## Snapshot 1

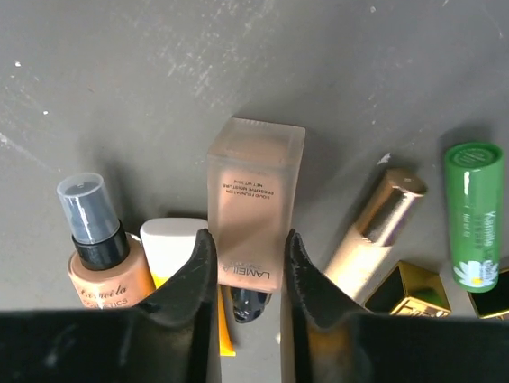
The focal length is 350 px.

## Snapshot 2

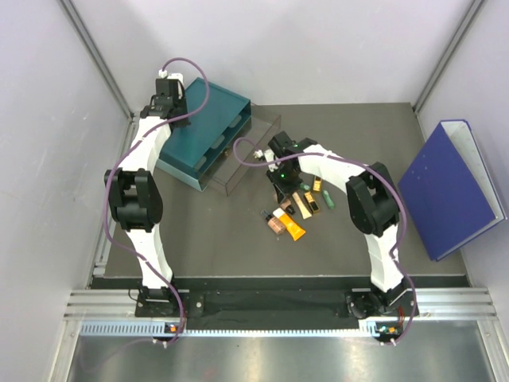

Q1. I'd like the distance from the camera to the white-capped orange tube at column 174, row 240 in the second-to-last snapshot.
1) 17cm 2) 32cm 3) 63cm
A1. 1) 17cm

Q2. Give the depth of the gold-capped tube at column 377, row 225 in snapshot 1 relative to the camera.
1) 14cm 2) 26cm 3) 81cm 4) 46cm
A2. 1) 14cm

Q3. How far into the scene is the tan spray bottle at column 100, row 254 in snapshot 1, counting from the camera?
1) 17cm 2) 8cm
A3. 1) 17cm

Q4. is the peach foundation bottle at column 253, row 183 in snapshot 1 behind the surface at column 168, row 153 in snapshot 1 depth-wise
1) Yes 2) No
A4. 2) No

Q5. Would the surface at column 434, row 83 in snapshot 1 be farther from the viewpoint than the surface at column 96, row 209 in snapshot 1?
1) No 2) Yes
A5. 1) No

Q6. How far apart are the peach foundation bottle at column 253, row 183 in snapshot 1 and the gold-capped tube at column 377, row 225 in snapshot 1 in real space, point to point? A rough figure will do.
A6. 6cm

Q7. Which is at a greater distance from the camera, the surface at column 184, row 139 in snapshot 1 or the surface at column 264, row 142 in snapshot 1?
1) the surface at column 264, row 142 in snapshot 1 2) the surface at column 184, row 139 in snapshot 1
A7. 2) the surface at column 184, row 139 in snapshot 1

